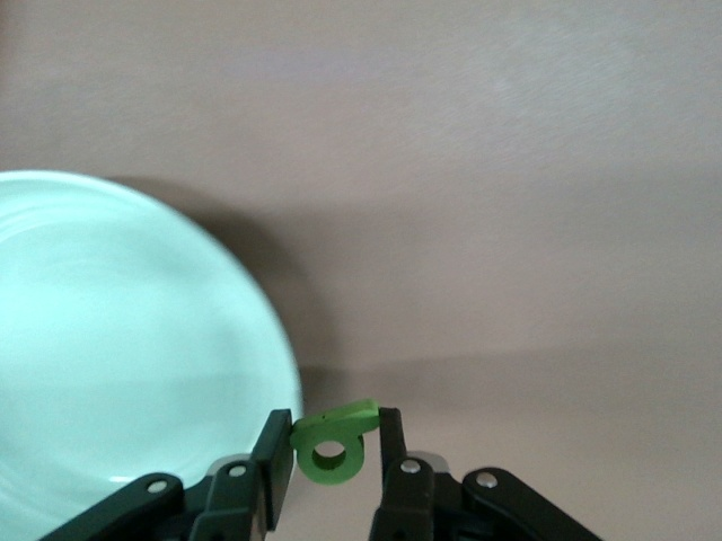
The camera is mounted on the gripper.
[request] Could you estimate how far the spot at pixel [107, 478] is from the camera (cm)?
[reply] 22.1 centimetres
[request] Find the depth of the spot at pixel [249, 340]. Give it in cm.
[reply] 19.5 centimetres
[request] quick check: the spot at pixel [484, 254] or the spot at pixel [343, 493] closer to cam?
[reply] the spot at pixel [484, 254]
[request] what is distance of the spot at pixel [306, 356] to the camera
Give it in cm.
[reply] 20.8 centimetres
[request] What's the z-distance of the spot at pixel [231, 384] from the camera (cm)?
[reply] 20.3 centimetres
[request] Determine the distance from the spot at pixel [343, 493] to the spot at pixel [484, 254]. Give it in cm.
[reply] 14.1 centimetres
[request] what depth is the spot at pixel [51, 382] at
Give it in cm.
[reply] 20.9 centimetres
